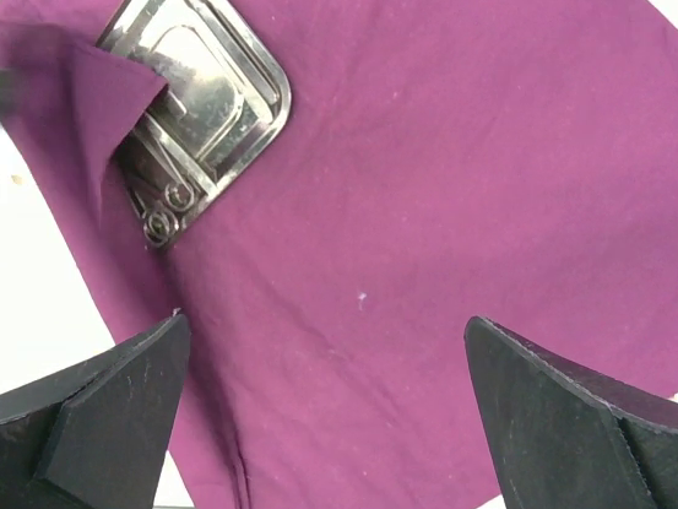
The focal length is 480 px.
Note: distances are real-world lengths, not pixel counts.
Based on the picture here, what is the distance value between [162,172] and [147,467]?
0.34 metres

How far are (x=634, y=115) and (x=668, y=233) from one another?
7.6 centimetres

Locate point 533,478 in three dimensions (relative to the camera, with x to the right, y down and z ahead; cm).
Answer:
(4.1, 4.7, 10.0)

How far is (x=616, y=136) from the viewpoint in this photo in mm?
302

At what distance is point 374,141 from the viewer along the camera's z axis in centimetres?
35.1

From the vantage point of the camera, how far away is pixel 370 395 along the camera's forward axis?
1.288 feet

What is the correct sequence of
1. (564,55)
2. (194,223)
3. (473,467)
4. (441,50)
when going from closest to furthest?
(564,55) < (441,50) < (473,467) < (194,223)

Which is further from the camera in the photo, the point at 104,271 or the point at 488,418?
the point at 104,271

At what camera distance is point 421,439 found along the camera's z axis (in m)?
0.39

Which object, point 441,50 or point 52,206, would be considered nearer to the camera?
point 441,50

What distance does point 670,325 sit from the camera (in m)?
0.31

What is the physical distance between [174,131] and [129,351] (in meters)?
0.33

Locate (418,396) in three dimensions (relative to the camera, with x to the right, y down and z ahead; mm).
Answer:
(63, 113, 379)

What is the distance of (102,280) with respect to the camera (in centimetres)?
42.2

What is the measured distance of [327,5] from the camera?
13.47 inches

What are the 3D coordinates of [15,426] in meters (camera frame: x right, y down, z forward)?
(-0.046, 0.025, 0.067)

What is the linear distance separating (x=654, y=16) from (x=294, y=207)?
25.9 centimetres

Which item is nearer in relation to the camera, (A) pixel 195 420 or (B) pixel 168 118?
(B) pixel 168 118

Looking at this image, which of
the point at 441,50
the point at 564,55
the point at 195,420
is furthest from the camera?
the point at 195,420

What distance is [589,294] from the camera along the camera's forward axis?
0.33 meters

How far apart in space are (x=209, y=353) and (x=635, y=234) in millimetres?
350

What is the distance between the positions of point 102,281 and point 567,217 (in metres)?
0.38

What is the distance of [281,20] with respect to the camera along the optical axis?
0.35m
